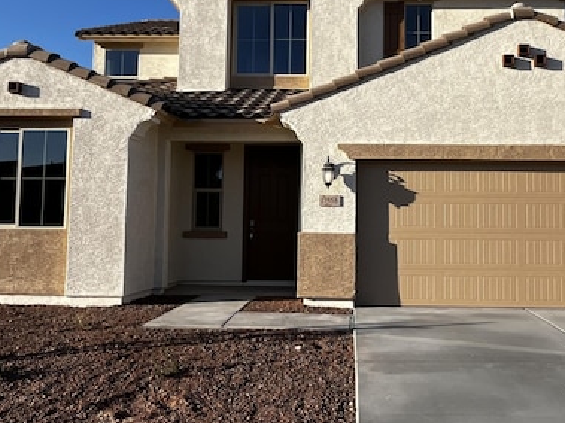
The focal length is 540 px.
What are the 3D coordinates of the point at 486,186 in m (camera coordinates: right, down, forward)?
(3.50, -0.42, 8.95)

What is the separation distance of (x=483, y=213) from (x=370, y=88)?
289 cm

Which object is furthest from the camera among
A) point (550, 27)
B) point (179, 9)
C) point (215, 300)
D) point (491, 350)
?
point (179, 9)

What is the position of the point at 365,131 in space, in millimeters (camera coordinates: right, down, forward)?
(1432, -1363, 9081)

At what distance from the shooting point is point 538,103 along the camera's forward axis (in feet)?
28.4

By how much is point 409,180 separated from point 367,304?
2.23 m

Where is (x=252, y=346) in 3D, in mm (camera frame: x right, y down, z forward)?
(-345, 1655, 6894)

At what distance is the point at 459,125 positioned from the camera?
8.86 meters

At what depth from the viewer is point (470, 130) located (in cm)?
884

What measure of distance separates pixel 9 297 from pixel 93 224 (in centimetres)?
199

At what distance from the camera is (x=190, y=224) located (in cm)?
1195

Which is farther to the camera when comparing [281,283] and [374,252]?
[281,283]

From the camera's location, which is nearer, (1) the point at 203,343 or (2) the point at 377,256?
(1) the point at 203,343

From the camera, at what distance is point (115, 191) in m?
9.76

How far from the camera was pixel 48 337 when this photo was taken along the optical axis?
302 inches

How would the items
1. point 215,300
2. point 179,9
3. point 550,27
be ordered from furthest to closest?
point 179,9 > point 215,300 > point 550,27

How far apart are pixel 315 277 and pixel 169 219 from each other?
3549mm

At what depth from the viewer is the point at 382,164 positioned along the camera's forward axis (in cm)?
920

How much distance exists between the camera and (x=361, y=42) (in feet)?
41.3

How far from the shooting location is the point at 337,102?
9161 millimetres

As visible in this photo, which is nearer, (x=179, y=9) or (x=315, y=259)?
(x=315, y=259)

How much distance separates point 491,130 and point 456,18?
4.98 metres

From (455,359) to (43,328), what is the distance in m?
5.71
